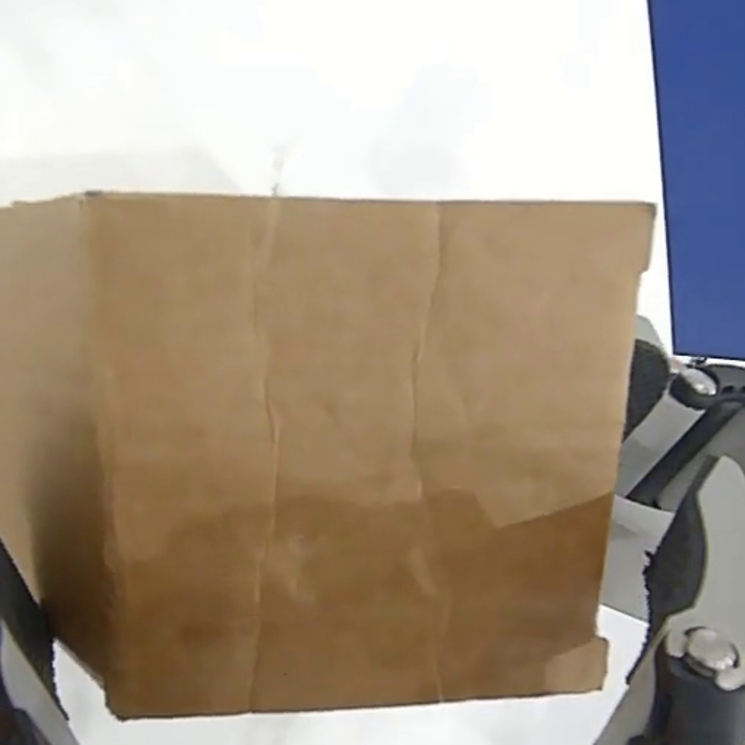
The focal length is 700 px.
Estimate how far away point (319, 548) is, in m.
0.105
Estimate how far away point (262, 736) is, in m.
0.253
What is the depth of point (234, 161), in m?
0.203
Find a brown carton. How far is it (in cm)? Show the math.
Location: (302, 466)
Edge pixels: (287, 196), (287, 712)
Span in the image = 712 - 196 = 516 px
Actual span ~ 8.0 cm
Depth = focal length * actual span / span in the image = 700 * 8.0 / 516 = 10.9 cm
